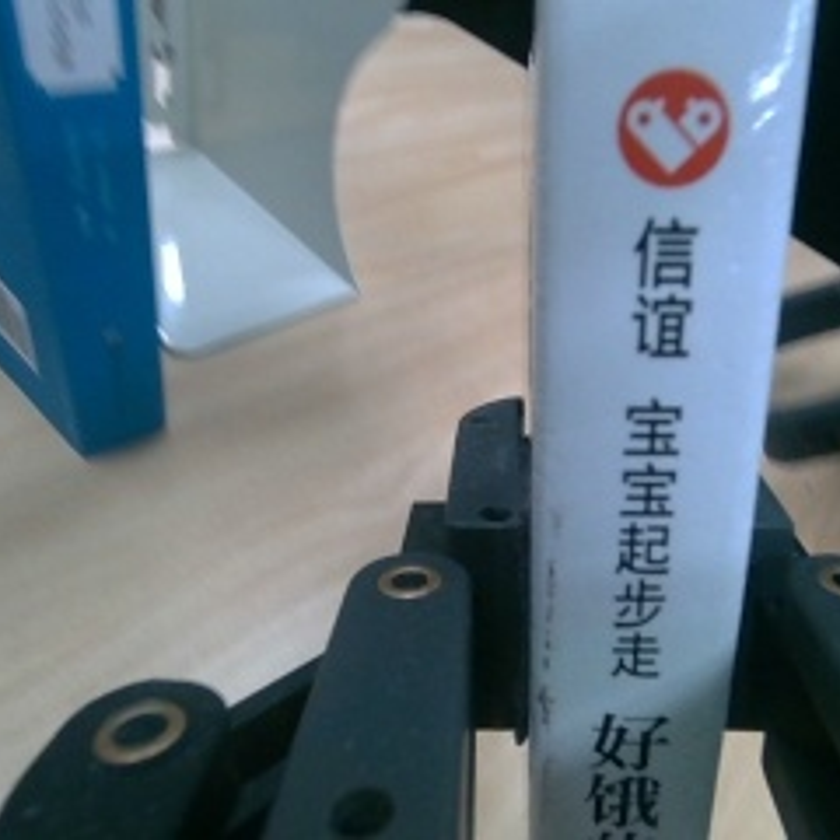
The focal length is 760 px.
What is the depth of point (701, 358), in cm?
6.3
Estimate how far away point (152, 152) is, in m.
0.363
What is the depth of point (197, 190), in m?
0.350
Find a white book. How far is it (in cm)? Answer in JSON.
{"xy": [670, 78], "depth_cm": 5.5}
